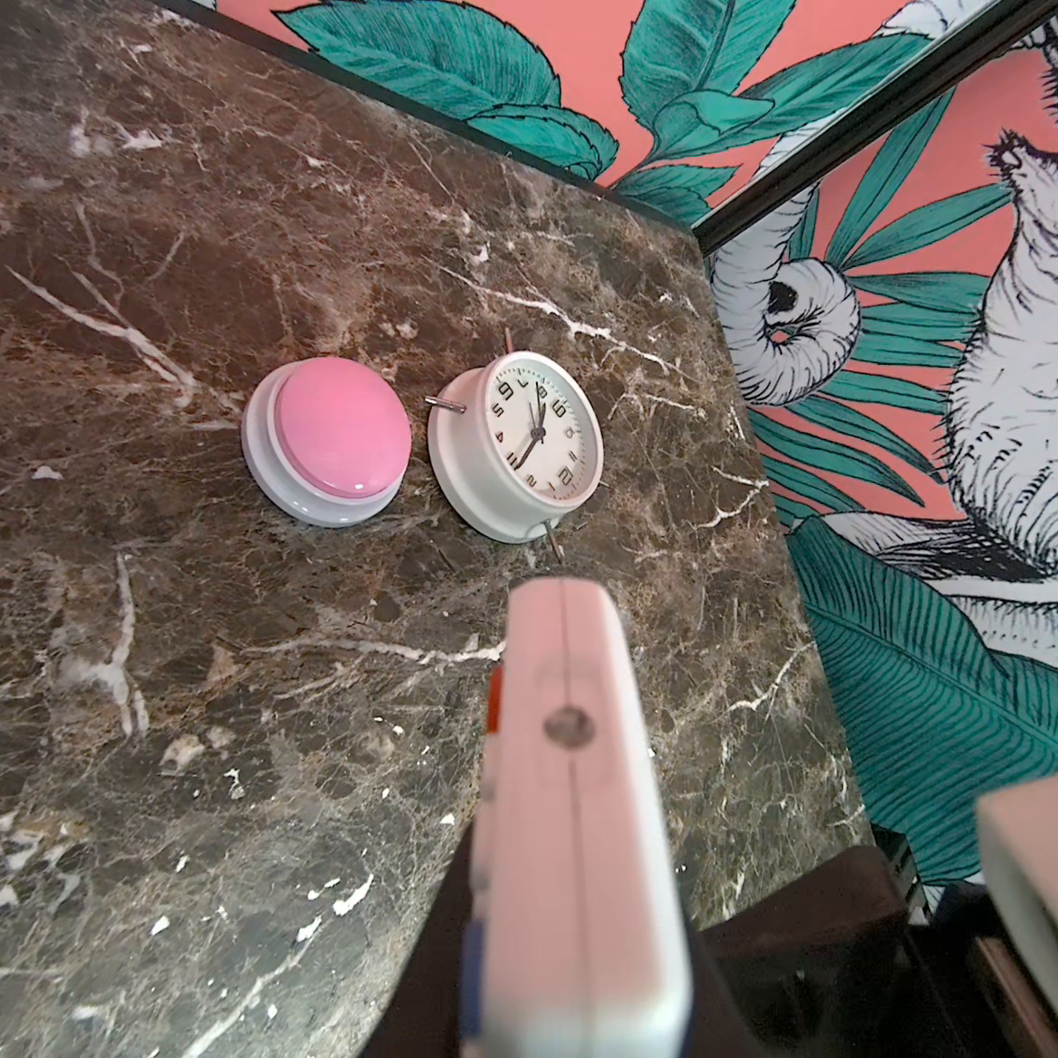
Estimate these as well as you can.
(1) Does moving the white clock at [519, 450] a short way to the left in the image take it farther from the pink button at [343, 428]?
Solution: No.
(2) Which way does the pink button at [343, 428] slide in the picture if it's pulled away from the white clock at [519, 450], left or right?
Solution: Left.
